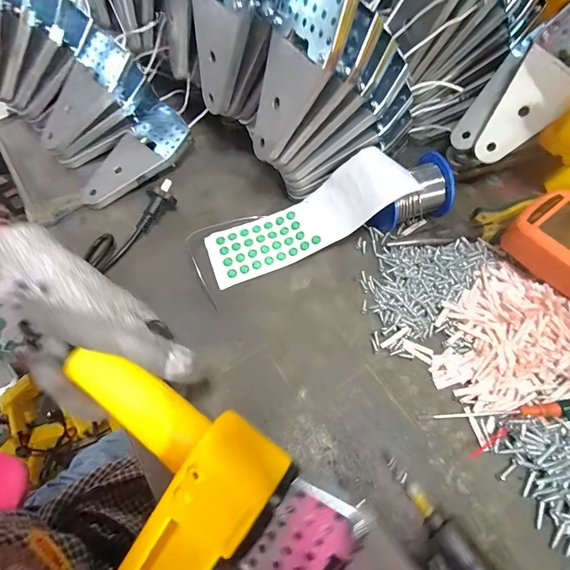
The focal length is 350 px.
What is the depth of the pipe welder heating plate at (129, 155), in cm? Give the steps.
Opposite edges: (90, 207), (182, 118)
Physical size ≈ 14.8 cm
Apparent size = √((182 − 90)² + (207 − 118)²) = 128 px
Distance from the camera = focal length × physical size ÷ apparent size = 350 × 14.8 ÷ 128 = 40.5 cm
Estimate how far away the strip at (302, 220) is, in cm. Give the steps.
Opposite edges: (213, 274), (405, 168)
Physical size ≈ 21.6 cm
Apparent size = √((405 − 213)² + (274 − 168)²) = 219 px
Distance from the camera = focal length × physical size ÷ apparent size = 350 × 21.6 ÷ 219 = 34.5 cm
